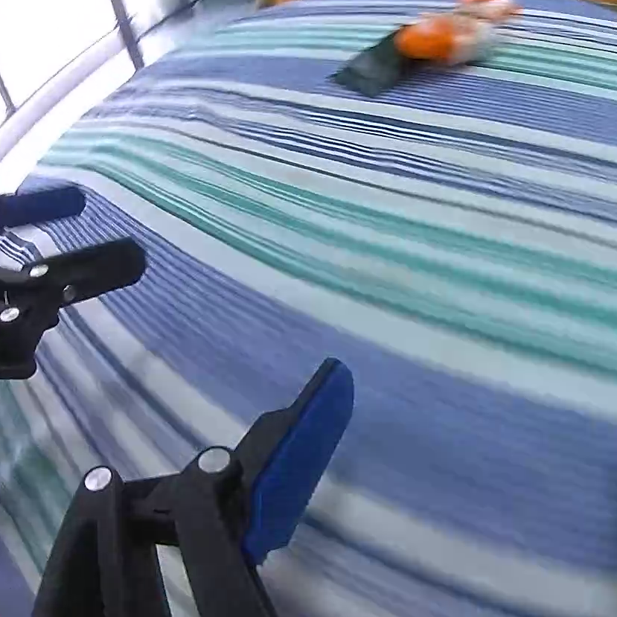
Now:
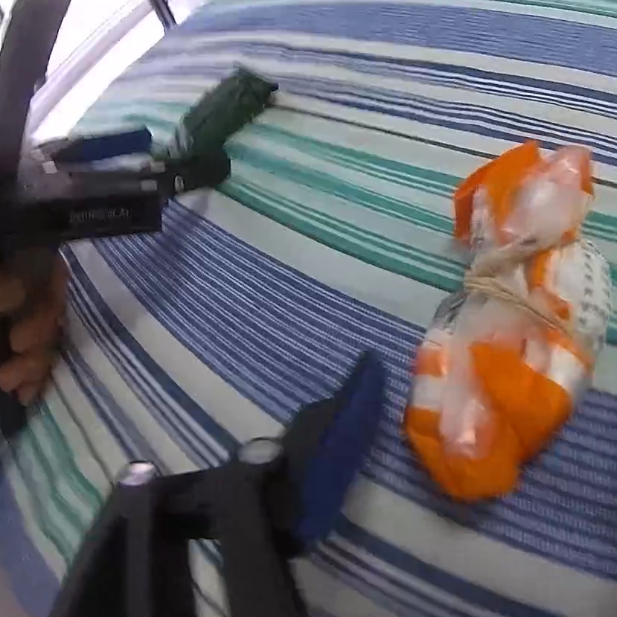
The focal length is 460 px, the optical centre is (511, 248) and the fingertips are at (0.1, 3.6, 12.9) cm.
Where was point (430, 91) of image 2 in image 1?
[361, 139]
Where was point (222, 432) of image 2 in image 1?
[194, 432]
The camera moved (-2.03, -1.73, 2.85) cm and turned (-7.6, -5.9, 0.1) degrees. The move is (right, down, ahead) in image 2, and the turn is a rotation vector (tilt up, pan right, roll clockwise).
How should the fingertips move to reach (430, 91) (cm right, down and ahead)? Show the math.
Same point in image 1: (361, 139)
Lens distortion: too large to triangulate
Estimated depth ≈ 21.9 cm
Right of the camera ≈ -4.0 cm
Down from the camera ≈ -7.8 cm
Offset = (right, down, depth) - fingertips = (-4.0, -7.8, 21.9) - (0.1, 3.6, 12.9) = (-4.1, -11.4, 9.0) cm
Would closing now pinch that exact spot? no
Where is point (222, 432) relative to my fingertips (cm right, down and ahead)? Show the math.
Same point in image 1: (194, 432)
Lens distortion: too large to triangulate
Estimated depth ≈ 12.7 cm
Right of the camera ≈ -10.0 cm
Down from the camera ≈ 6.4 cm
Offset = (right, down, depth) - fingertips = (-10.0, 6.4, 12.7) - (0.1, 3.6, 12.9) = (-10.1, 2.8, -0.2) cm
Would closing now pinch that exact spot? no
